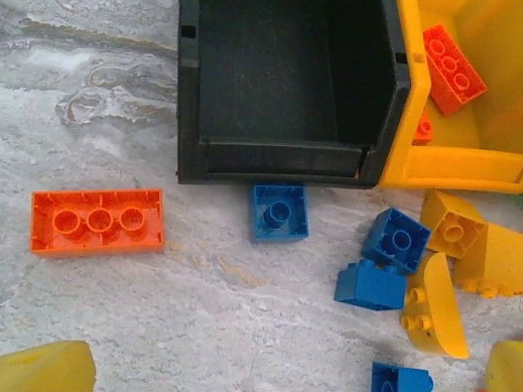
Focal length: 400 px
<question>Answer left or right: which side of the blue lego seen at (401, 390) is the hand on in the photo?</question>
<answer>left</answer>
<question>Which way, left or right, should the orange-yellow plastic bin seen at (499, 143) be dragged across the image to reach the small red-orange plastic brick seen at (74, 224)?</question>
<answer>left</answer>
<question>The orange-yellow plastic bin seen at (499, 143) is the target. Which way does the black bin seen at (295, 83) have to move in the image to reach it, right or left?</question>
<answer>right</answer>
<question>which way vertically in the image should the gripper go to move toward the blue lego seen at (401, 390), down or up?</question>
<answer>down</answer>
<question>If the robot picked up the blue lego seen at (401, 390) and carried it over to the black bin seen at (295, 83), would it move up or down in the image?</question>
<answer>up</answer>
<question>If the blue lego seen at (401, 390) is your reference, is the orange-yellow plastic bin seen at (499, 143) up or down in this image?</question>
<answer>up</answer>
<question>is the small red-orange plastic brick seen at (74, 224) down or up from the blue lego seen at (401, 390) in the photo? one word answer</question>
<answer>up</answer>
